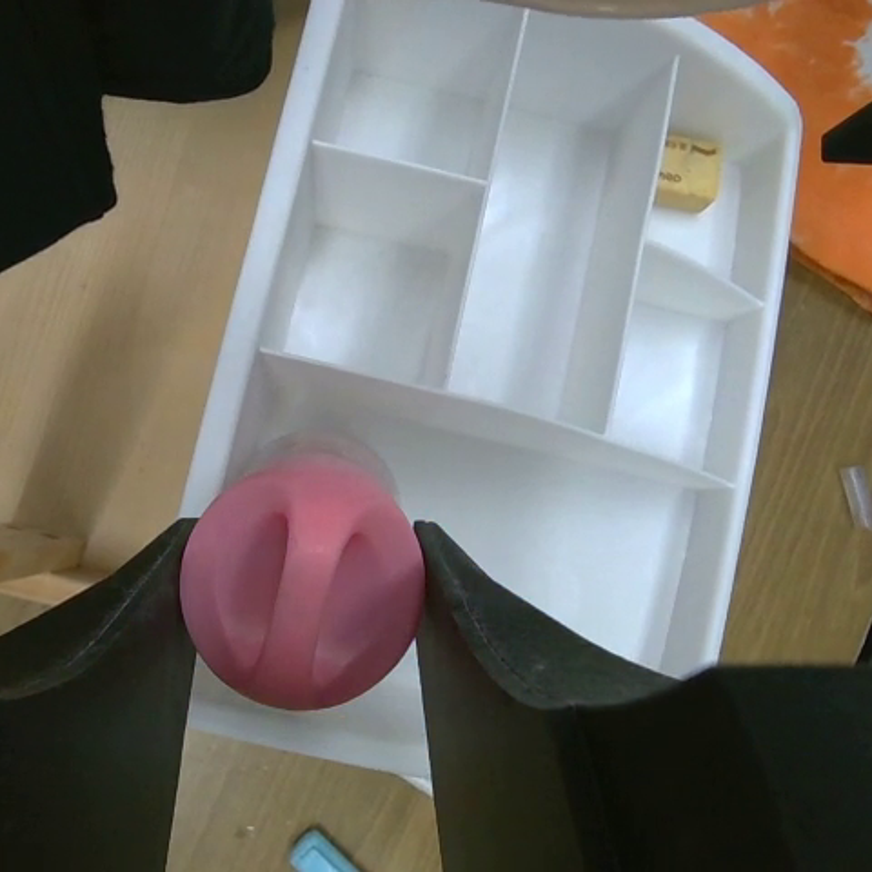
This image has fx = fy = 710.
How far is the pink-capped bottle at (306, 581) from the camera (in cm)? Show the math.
Real size ≈ 4.1 cm
Opposite edges: (215, 673), (391, 497)
Apparent size = √((391 − 215)² + (673 − 497)²) = 249 px
Depth = focal length × real size / apparent size = 710 × 4.1 / 249 = 11.7 cm
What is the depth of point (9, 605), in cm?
43.4
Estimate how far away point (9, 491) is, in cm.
43.7
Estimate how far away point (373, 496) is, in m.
0.120
